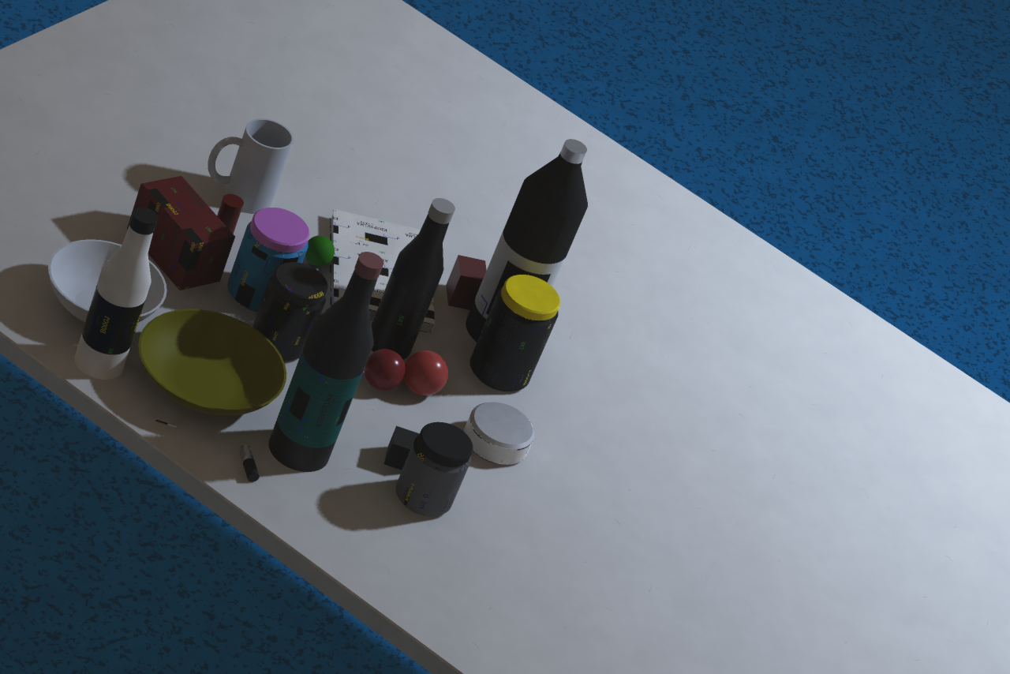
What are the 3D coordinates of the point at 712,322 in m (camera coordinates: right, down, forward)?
(0.287, -0.020, 3.941)

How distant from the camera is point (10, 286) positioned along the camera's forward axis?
11.514ft

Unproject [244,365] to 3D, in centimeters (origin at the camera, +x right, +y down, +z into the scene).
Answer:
(-32.2, 3.6, 352.3)

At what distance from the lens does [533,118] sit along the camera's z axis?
13.748 feet

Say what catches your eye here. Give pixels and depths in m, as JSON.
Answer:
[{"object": "jar", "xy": [291, 307], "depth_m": 3.513}, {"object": "bottle", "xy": [413, 284], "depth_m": 3.569}]

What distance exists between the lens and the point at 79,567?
4.436 m

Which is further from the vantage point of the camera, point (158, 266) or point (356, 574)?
point (158, 266)

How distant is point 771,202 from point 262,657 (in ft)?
6.286

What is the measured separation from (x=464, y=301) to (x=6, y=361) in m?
1.253

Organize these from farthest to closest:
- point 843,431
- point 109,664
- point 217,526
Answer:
point 217,526 > point 109,664 > point 843,431

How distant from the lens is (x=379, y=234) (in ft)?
12.518

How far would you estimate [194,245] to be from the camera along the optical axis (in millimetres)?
3566

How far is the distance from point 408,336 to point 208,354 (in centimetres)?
26.3

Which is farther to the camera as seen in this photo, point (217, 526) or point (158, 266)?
point (217, 526)

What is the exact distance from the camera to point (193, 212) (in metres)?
3.615

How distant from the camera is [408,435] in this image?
3483mm

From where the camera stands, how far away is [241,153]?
12.292ft

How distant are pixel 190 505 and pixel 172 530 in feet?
0.240
